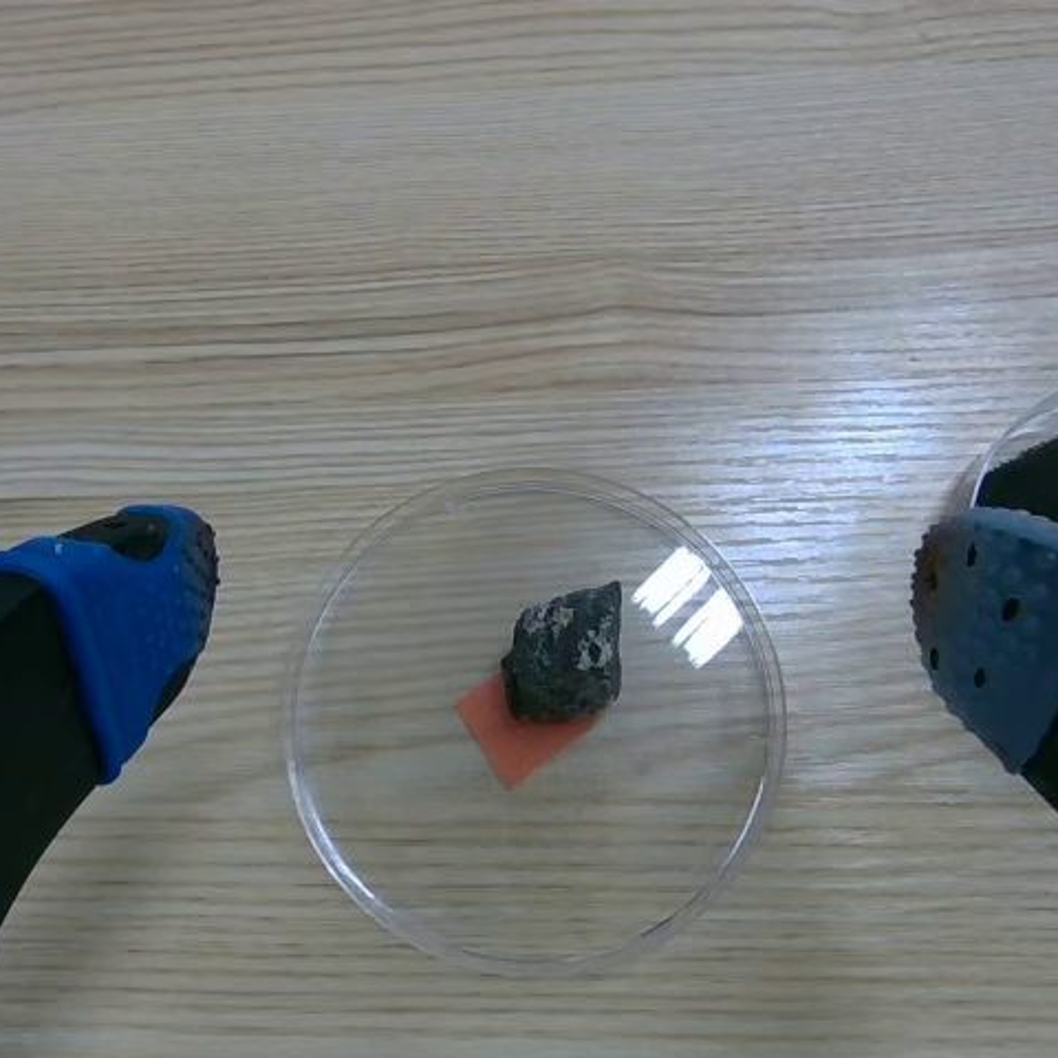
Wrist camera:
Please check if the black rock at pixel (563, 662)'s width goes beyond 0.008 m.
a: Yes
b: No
a: Yes
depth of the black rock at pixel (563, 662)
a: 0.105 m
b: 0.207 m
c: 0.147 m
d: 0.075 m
c: 0.147 m
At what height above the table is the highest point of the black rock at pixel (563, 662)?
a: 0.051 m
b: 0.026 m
b: 0.026 m
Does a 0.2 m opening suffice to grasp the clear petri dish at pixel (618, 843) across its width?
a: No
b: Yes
b: Yes
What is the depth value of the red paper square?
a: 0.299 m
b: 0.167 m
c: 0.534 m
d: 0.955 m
b: 0.167 m
